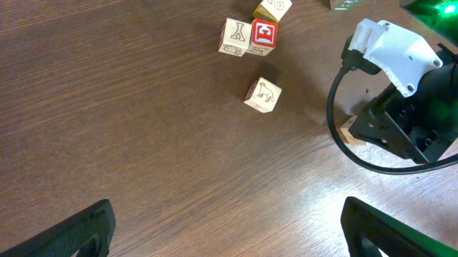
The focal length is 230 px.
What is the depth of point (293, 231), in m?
0.306
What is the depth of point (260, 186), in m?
0.297
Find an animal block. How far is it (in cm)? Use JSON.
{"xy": [270, 11], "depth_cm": 27.2}
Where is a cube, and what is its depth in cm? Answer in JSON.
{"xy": [236, 35], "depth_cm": 26.2}
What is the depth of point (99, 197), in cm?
25.5
